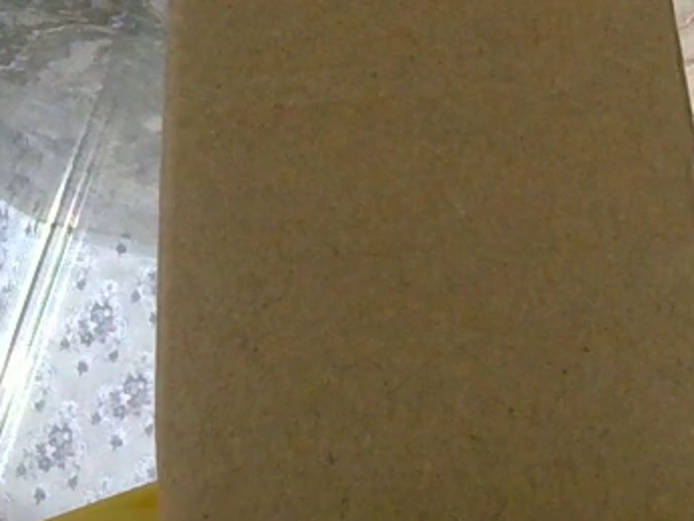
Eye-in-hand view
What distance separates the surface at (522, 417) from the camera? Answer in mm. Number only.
68
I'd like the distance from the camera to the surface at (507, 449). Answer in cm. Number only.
6.8
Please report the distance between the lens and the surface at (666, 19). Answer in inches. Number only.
2.8
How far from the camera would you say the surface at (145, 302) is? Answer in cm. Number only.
89.0
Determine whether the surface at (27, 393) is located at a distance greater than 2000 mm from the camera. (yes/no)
no
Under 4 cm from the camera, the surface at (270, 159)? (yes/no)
no
